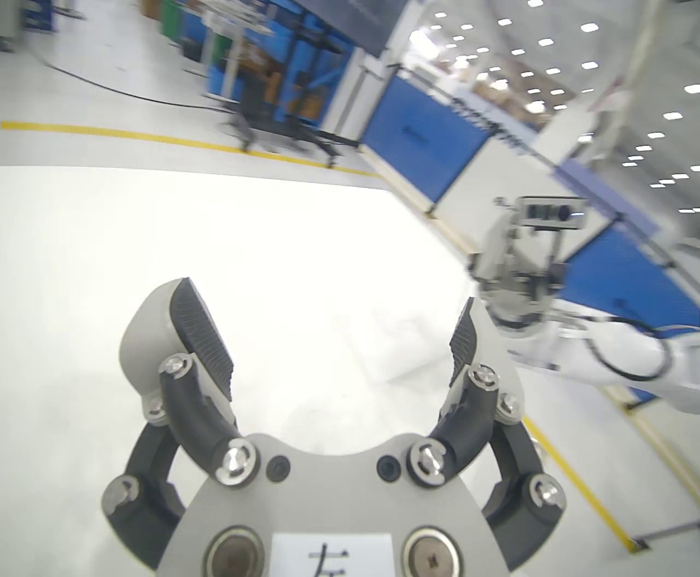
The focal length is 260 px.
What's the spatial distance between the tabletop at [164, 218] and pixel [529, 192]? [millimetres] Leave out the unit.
3277
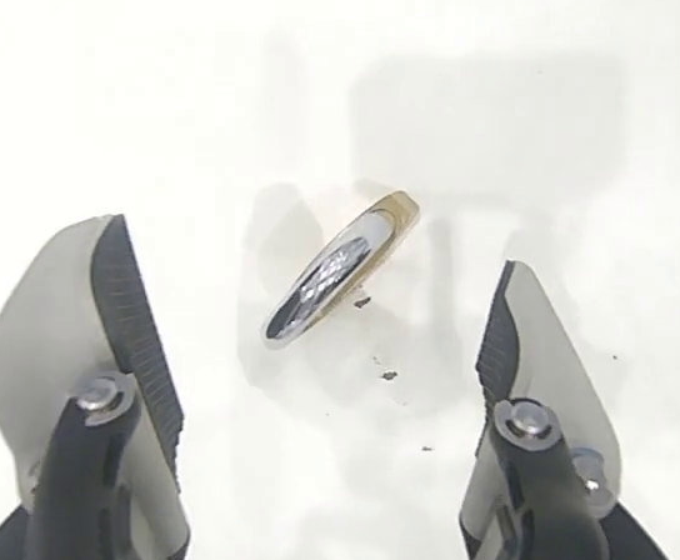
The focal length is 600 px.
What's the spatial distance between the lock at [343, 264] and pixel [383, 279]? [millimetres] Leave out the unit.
47
